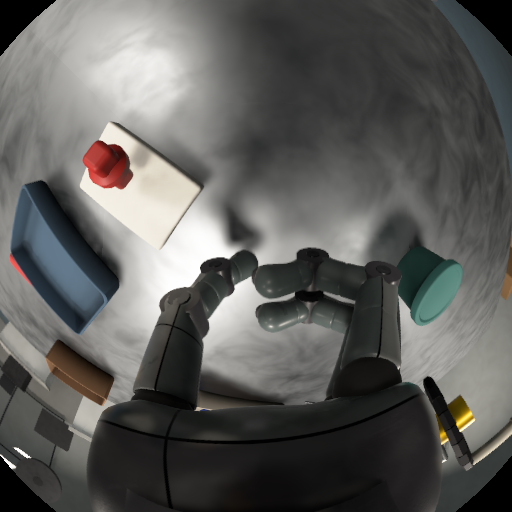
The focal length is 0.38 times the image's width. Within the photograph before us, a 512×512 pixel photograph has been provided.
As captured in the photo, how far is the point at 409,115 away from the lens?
0.095 m

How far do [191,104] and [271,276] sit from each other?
116 millimetres

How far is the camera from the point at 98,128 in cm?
8.9

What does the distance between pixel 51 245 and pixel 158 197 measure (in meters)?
0.156

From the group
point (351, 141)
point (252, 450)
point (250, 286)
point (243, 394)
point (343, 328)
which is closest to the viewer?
point (252, 450)

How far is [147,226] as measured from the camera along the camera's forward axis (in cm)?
11.1

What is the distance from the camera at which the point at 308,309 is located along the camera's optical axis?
9.6 centimetres

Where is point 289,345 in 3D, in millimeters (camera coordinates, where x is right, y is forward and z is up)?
(37, 196, -98)

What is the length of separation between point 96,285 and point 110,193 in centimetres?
7.4

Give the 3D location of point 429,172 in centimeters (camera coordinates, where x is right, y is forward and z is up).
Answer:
(15.9, 11.7, 7.6)

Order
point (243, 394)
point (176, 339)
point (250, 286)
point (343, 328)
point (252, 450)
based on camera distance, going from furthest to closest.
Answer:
1. point (243, 394)
2. point (250, 286)
3. point (343, 328)
4. point (176, 339)
5. point (252, 450)

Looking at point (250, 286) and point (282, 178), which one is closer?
point (282, 178)

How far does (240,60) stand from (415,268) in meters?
0.213

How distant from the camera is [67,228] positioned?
109 millimetres

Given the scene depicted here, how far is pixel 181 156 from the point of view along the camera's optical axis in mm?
109

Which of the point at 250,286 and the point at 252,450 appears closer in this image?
the point at 252,450

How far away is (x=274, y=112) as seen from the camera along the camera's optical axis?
0.100 metres

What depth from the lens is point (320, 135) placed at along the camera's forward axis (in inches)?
4.24

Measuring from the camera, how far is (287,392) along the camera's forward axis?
25.8 centimetres

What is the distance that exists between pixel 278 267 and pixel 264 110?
9.8cm

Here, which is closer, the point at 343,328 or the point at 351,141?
the point at 343,328

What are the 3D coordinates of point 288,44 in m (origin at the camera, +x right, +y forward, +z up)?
(0.022, 0.075, 0.143)

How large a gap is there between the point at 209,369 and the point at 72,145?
27.8cm
